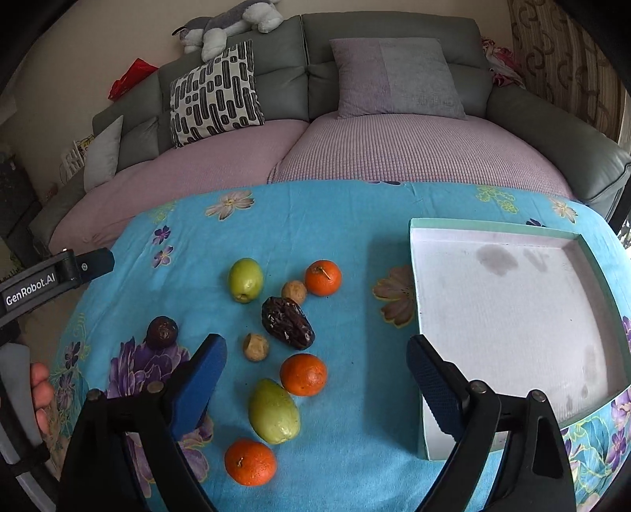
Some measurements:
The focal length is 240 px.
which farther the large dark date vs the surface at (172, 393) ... the large dark date
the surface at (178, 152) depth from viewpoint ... 697 mm
